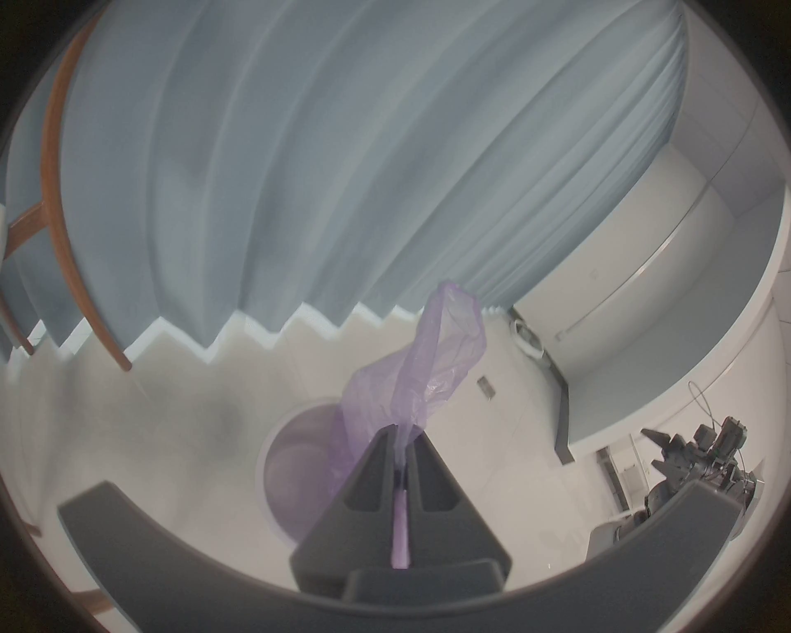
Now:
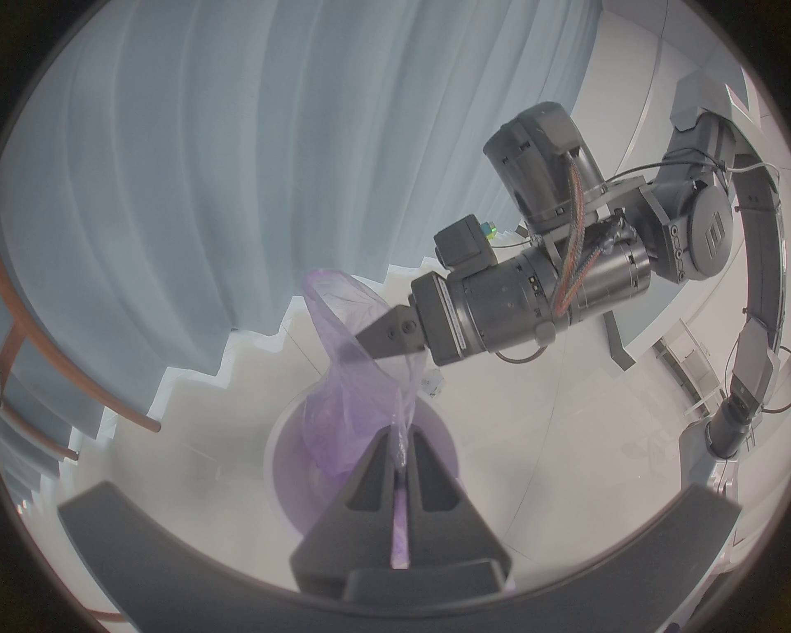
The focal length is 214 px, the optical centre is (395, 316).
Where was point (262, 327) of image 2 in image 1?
[268, 322]
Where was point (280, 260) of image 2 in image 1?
[310, 271]
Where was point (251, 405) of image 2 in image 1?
[230, 389]
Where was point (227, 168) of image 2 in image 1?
[312, 183]
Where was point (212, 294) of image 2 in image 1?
[236, 275]
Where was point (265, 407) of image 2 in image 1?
[243, 396]
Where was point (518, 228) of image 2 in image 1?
[509, 307]
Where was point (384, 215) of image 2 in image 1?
[408, 266]
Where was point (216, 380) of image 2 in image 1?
[203, 352]
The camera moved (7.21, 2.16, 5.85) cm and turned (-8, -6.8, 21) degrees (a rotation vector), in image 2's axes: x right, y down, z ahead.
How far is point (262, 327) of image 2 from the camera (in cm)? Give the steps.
Same point in image 1: (268, 322)
Lens distortion: too large to triangulate
Estimated depth ≈ 46.2 cm
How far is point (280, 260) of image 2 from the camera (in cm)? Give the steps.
Same point in image 1: (310, 271)
Lens distortion: too large to triangulate
Estimated depth ≈ 42.8 cm
